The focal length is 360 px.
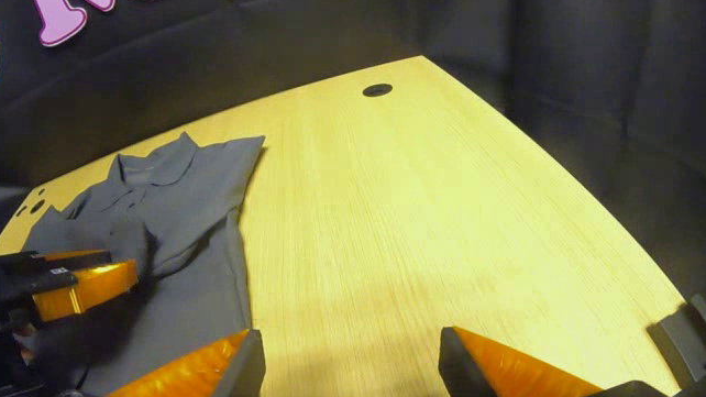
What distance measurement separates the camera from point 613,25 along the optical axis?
1.295ft

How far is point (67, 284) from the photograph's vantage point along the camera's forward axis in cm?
20.6

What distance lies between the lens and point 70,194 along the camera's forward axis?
589mm

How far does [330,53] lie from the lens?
0.652 meters

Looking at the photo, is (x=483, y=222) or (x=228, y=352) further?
(x=483, y=222)

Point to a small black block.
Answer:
[692,338]

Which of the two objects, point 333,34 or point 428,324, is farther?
point 333,34

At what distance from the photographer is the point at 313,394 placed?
212 millimetres

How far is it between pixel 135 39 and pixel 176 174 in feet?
1.036

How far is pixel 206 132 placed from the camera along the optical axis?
0.634 m

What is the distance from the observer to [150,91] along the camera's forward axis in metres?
0.606

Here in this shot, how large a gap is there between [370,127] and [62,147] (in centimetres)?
74.6

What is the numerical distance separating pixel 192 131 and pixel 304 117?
0.857 feet

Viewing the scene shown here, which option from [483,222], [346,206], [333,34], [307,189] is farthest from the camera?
[333,34]

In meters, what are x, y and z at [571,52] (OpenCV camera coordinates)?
(0.398, -0.293, 0.495)

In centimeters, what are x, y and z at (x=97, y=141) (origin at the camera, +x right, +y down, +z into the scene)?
(-59.9, -14.8, 65.9)

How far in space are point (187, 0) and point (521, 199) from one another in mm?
621

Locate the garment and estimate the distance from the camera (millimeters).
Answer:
(185, 221), 375 millimeters

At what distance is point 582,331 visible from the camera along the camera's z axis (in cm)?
19.6
